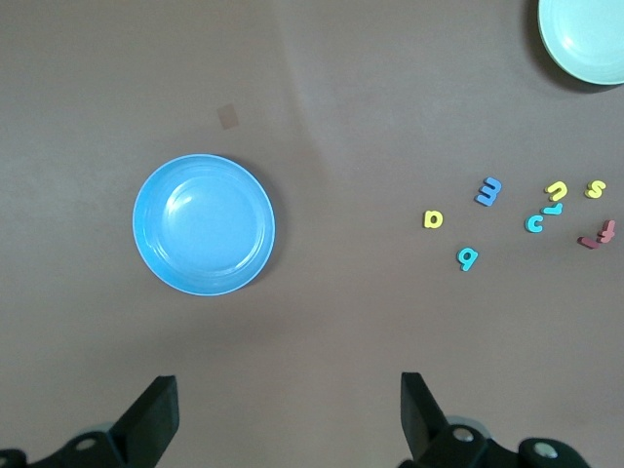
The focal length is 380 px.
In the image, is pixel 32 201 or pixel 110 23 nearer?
pixel 110 23

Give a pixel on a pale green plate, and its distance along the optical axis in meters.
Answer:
[585, 40], 0.495 meters

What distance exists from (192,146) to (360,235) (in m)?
0.268

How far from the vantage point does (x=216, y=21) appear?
502mm

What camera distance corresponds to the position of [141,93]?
1.695 feet

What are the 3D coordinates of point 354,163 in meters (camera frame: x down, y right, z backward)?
(-0.105, 0.055, -0.531)

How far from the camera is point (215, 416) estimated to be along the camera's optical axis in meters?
0.599

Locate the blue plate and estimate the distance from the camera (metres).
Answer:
(203, 224), 0.541 metres

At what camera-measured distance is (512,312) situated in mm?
567

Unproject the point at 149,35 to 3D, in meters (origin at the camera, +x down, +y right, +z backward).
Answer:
(-0.273, -0.223, -0.505)

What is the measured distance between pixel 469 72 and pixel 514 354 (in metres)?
0.422

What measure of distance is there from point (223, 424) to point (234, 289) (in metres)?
0.237

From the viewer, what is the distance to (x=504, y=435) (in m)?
0.601

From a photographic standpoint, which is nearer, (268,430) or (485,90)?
(485,90)

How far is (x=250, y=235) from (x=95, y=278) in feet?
0.804

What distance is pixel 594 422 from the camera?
1.956 feet

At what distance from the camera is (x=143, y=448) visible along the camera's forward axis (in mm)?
120

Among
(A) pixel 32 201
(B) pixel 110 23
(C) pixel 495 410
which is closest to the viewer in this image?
(B) pixel 110 23

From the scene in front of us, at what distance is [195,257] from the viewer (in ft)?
1.801
